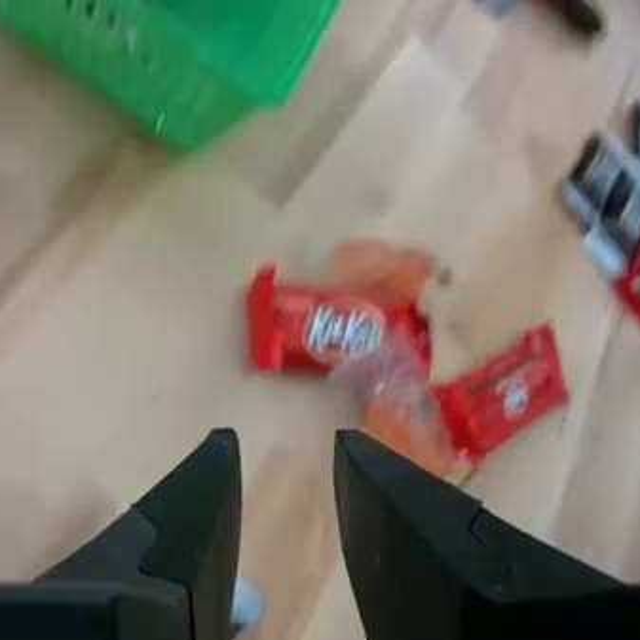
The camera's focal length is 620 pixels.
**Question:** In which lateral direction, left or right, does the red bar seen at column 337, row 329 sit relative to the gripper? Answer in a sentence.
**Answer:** Pretty sure it's right.

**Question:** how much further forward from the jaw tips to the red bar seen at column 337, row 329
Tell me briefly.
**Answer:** Roughly 11.7 cm ahead of the tips.

